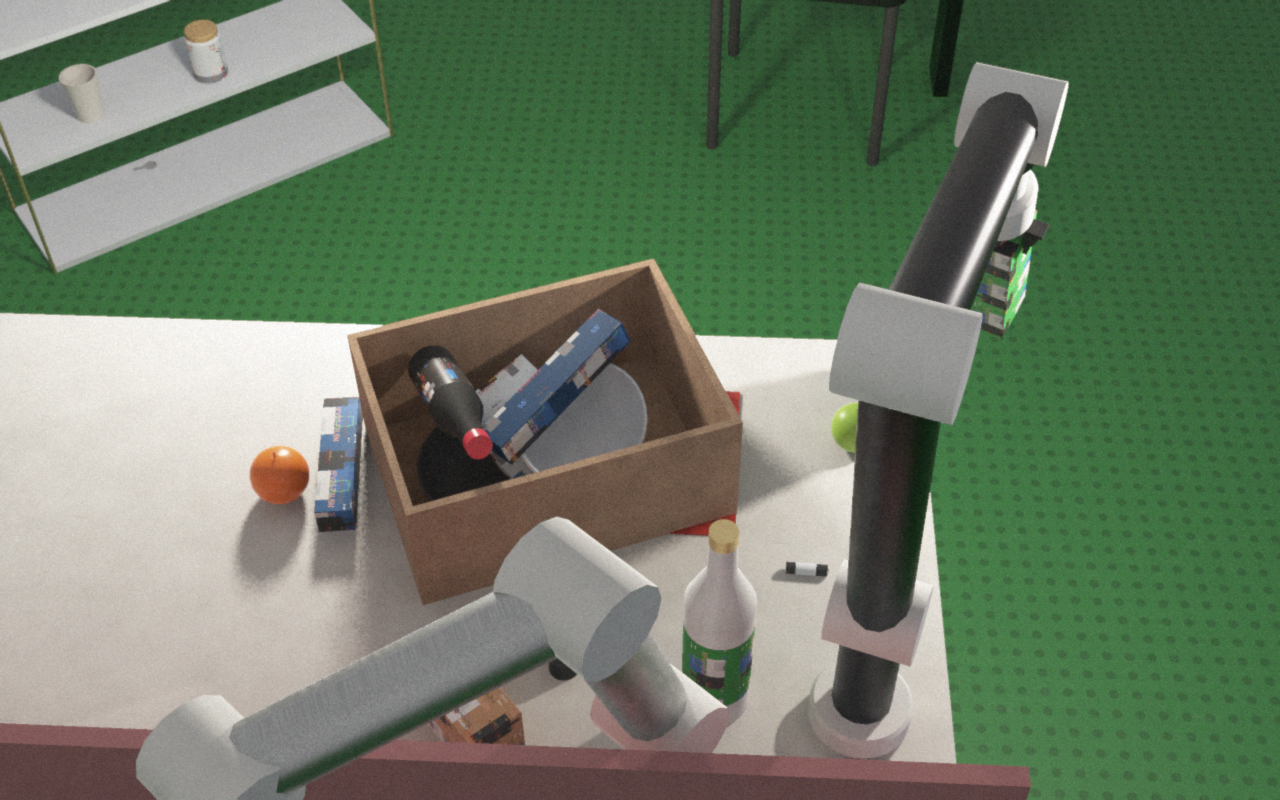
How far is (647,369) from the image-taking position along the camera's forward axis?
2.109 m

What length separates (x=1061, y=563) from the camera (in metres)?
2.893

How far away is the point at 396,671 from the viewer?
122.8 centimetres

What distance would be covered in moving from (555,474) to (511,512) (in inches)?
2.78

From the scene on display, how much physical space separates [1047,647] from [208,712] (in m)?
1.858

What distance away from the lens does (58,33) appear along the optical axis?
310.2cm

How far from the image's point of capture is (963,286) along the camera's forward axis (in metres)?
1.226

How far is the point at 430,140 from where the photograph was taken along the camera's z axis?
3754mm

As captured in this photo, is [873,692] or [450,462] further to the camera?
[450,462]

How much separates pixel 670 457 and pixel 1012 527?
52.16 inches

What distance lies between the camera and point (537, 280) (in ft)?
11.218

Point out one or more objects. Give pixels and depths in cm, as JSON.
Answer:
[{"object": "bottle", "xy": [720, 623], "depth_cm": 160.1}]

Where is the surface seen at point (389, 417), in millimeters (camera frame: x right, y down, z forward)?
(-324, 23, 2034)

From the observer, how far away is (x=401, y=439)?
2.026m

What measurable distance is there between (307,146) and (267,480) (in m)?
1.963

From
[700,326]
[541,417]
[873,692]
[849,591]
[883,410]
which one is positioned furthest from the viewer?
[700,326]

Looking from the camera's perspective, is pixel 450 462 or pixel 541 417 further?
pixel 450 462

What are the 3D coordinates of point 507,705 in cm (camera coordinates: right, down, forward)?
(-14.1, 32.5, 167.0)
